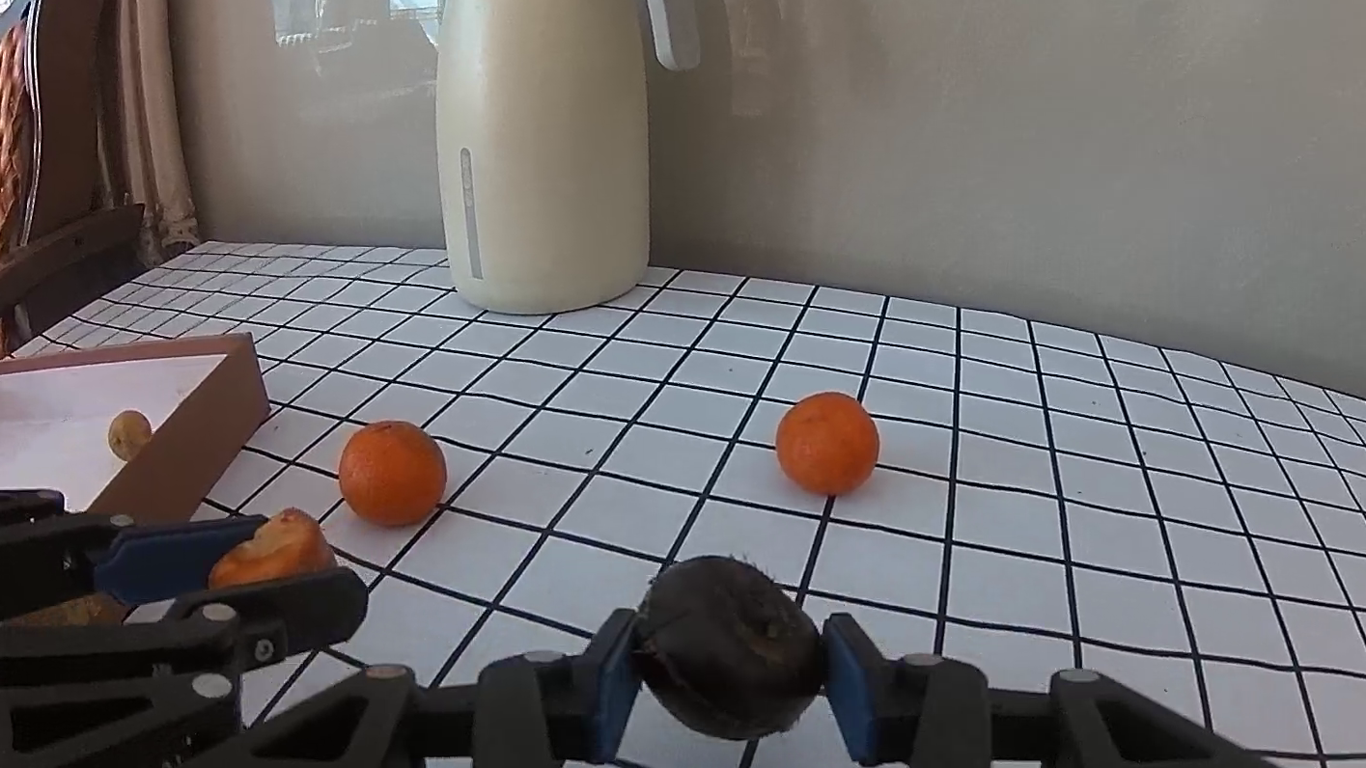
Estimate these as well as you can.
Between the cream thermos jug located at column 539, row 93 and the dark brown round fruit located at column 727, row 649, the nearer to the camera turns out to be the dark brown round fruit.
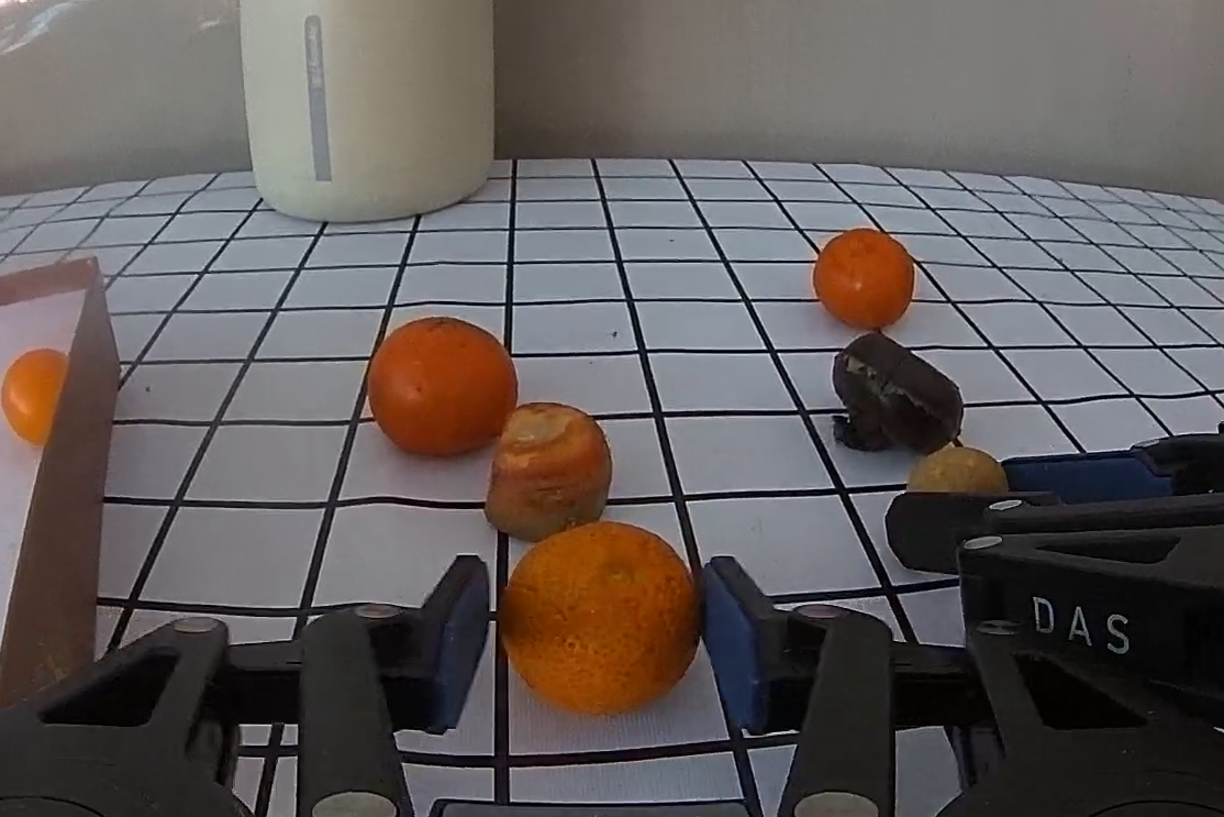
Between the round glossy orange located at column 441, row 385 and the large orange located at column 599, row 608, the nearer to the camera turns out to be the large orange.
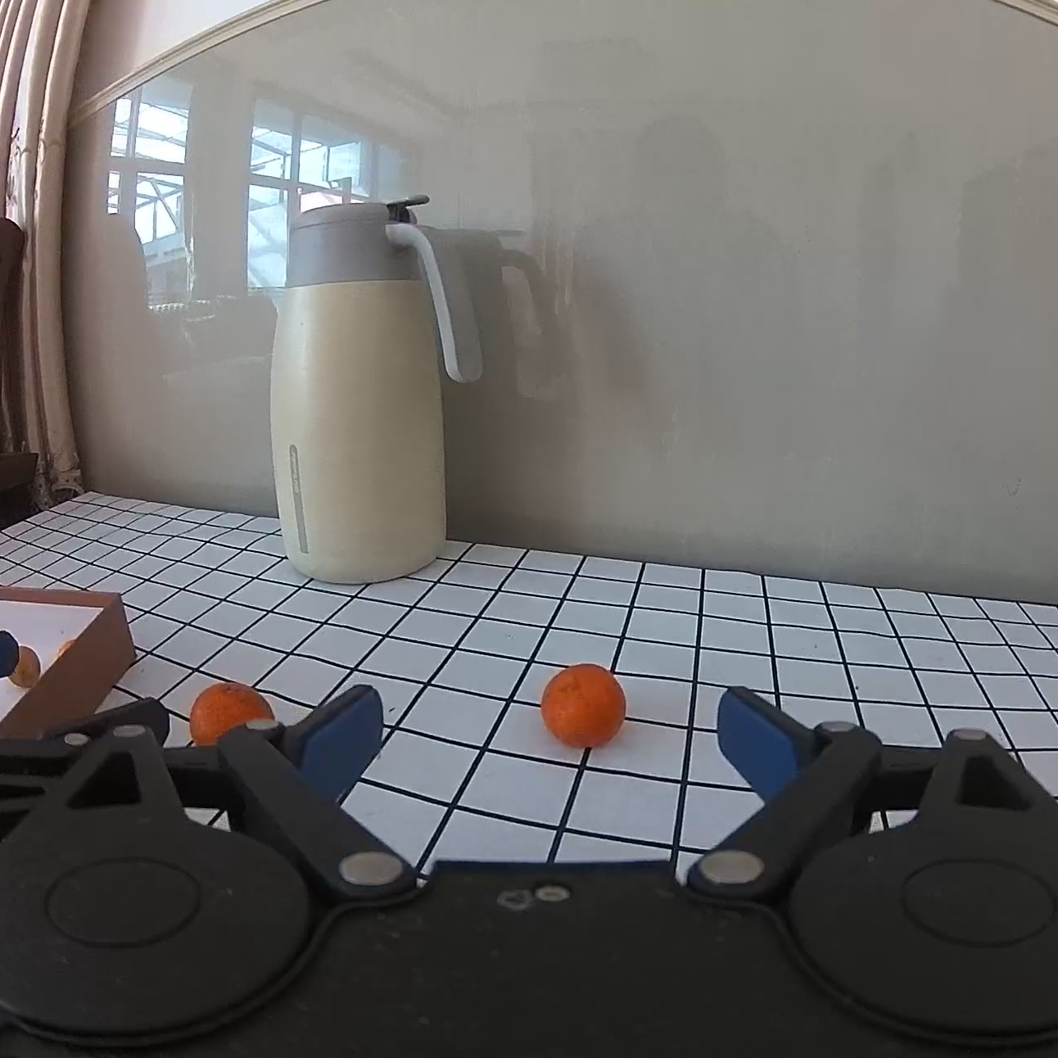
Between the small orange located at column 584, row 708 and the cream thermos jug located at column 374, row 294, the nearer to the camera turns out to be the small orange.
